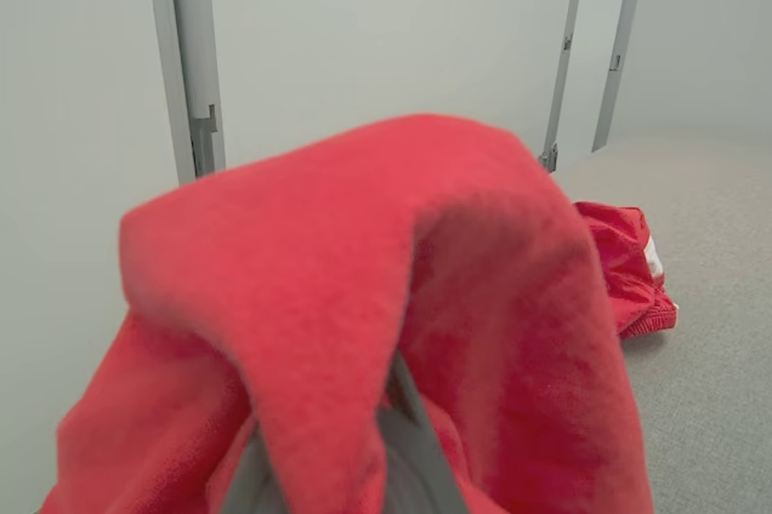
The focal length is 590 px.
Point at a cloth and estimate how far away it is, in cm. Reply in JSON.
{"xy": [645, 312], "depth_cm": 47.6}
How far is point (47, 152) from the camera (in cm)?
59.2
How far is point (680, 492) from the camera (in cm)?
39.5
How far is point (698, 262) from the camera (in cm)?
63.6
